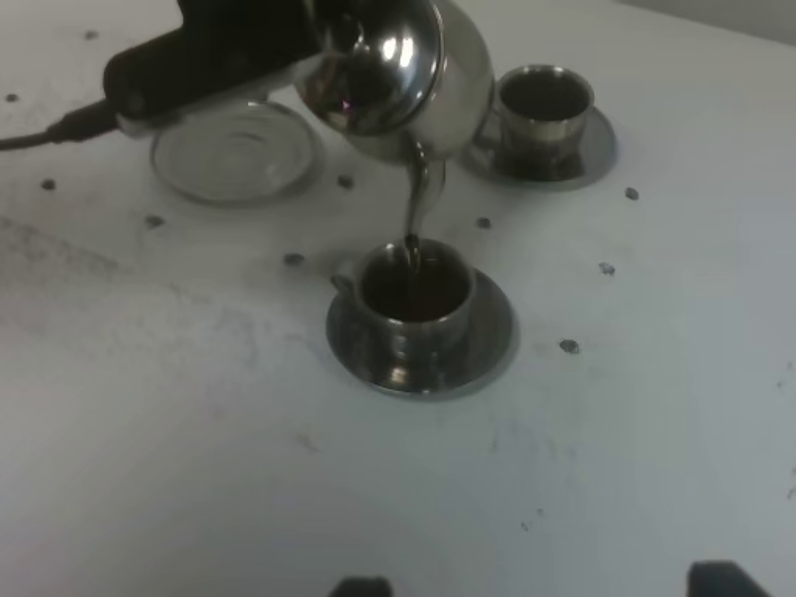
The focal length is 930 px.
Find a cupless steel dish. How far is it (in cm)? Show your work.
Pixel: (235, 154)
Opposite edges: (152, 171), (318, 138)
Size in the image = √((318 − 152)² + (171 − 138)²) = 169 px
Actual size ≈ 9.9 cm
Depth = focal length × actual size ÷ size in the image = 930 × 9.9 ÷ 169 = 54.5 cm
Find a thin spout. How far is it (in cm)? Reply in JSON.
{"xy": [421, 183], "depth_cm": 42.5}
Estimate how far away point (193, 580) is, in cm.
38.8
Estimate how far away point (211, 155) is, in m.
0.559
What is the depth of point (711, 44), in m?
0.679
